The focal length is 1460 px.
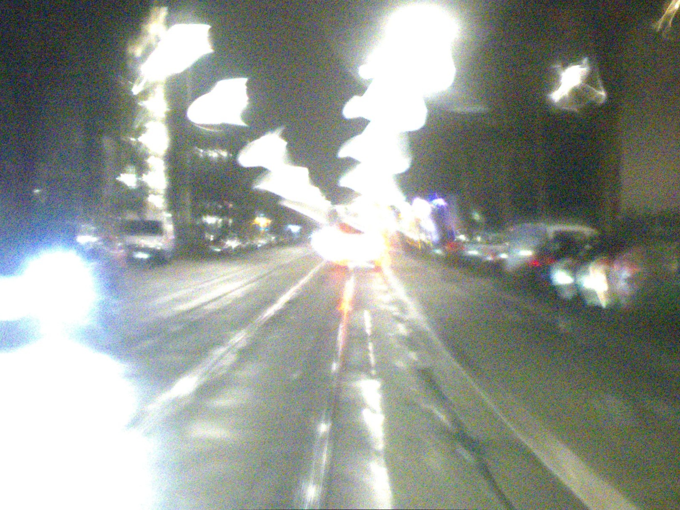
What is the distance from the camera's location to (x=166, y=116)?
60.1 meters

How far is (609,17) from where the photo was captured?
38646 millimetres

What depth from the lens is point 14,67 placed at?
41.1 meters

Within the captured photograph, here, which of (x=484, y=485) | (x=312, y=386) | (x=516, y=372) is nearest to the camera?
(x=484, y=485)

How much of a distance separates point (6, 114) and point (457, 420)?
104 ft

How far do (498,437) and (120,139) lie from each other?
50129mm

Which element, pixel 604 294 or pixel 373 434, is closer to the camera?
pixel 373 434

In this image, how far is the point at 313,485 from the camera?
339 inches

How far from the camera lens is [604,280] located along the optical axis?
2955 centimetres

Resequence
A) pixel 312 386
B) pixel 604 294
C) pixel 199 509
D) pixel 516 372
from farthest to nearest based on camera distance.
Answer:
pixel 604 294 > pixel 516 372 > pixel 312 386 > pixel 199 509

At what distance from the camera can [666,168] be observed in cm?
7232

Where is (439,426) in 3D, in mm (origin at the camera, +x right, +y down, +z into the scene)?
(770, 1322, 11305)

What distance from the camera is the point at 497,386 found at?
14096 millimetres

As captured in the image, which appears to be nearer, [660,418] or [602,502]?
[602,502]

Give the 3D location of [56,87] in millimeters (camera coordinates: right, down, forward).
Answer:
(-8026, -4702, 41246)

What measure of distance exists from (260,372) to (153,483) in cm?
697

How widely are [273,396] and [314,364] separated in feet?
8.29

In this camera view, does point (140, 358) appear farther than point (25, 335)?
No

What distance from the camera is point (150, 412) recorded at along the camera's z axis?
1215 cm

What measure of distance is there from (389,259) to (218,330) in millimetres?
38133

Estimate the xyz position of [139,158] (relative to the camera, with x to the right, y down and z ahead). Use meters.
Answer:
(-8.28, -3.95, 60.07)

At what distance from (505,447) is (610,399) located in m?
3.51

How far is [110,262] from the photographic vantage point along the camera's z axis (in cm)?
2100
